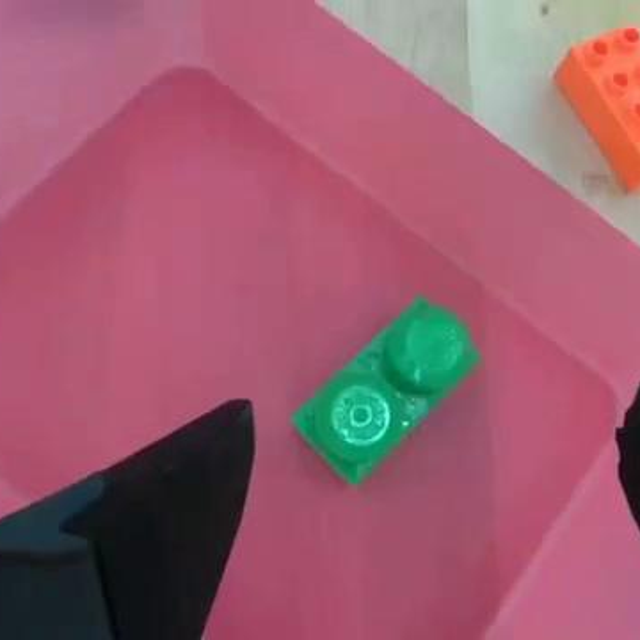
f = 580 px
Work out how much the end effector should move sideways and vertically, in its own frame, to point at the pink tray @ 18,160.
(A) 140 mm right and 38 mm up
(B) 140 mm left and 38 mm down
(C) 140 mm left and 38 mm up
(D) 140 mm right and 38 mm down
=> (C)
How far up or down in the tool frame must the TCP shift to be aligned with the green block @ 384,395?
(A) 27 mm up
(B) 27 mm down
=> (B)
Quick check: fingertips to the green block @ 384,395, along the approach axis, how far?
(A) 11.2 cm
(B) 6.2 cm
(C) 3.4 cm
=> (B)
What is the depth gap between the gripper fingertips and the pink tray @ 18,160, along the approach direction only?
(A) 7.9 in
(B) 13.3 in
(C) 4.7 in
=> (C)
